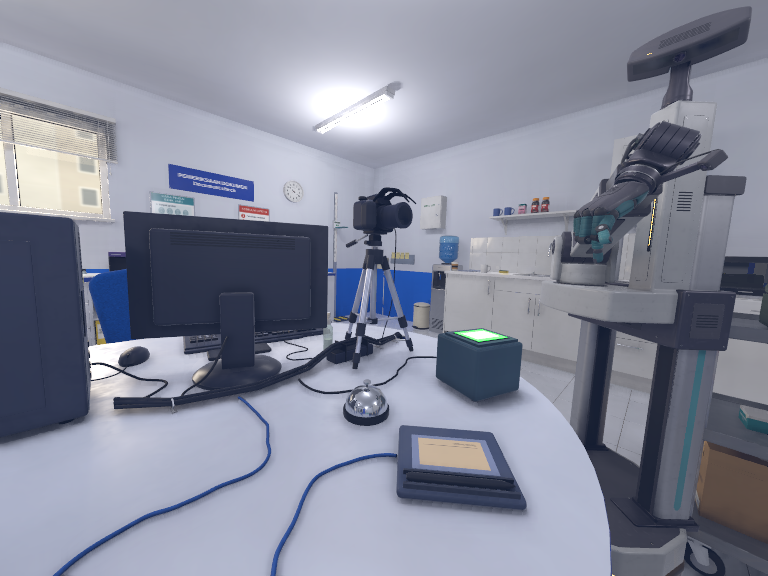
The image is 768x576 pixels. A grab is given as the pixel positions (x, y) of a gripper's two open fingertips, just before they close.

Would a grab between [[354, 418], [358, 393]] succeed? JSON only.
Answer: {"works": true}

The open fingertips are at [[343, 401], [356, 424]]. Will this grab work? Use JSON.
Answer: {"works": false, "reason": "slips"}

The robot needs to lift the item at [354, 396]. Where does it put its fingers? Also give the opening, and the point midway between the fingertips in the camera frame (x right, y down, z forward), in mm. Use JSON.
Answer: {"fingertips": [[341, 406], [390, 405]], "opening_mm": 90, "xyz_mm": [-32, 216, 517]}

